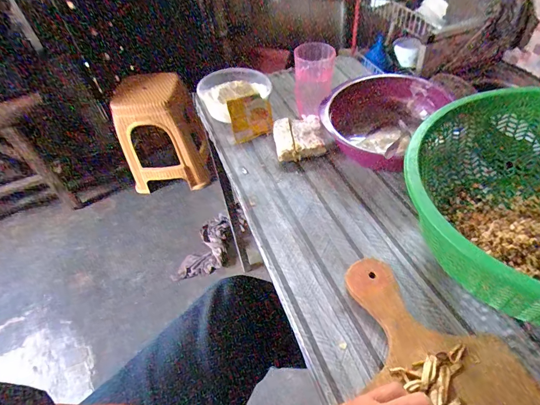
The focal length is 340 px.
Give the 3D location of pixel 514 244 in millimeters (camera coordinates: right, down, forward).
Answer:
(302, 52, 400)

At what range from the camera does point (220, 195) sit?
5.333ft

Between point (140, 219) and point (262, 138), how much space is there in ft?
3.77

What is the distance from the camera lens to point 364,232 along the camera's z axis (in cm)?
47.5

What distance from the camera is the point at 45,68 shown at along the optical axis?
134.7 centimetres

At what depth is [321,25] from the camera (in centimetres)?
175.6

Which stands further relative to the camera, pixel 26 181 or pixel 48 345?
pixel 26 181

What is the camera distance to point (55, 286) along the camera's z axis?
4.530ft

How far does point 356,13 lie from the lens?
5.453 ft

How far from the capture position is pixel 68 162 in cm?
148.8

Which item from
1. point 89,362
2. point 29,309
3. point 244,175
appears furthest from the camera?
point 29,309

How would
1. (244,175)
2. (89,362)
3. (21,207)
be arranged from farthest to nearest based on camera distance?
1. (21,207)
2. (89,362)
3. (244,175)

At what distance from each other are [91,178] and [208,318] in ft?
4.14

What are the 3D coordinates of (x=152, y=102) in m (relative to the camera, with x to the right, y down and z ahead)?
(-0.469, -0.401, 1.367)

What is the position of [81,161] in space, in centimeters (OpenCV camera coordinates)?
(-82.2, -18.0, 150.9)

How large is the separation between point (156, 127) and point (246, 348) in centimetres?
113.2

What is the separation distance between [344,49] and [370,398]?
6.300 ft

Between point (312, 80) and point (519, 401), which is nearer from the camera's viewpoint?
point (519, 401)

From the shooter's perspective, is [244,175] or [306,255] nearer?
[306,255]

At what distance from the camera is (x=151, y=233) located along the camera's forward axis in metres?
1.52

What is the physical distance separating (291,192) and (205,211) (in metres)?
1.19

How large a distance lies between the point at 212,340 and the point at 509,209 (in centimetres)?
48.6

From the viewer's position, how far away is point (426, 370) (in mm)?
331
